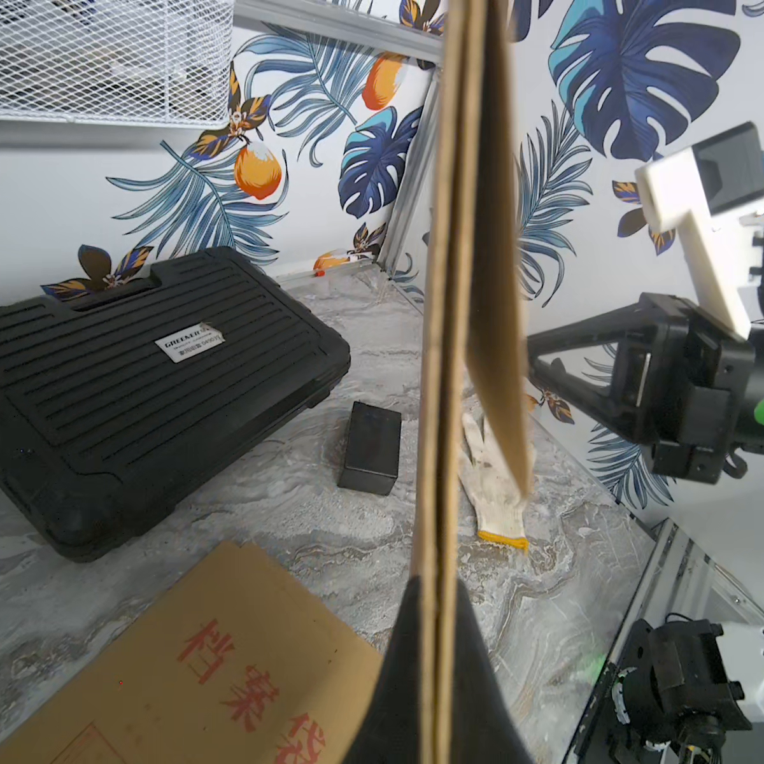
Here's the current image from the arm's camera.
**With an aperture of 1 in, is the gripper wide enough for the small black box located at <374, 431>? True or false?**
false

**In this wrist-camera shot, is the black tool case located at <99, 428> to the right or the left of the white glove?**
left

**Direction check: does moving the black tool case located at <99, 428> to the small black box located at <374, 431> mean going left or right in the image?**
right

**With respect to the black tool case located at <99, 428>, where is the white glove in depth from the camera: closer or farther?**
farther

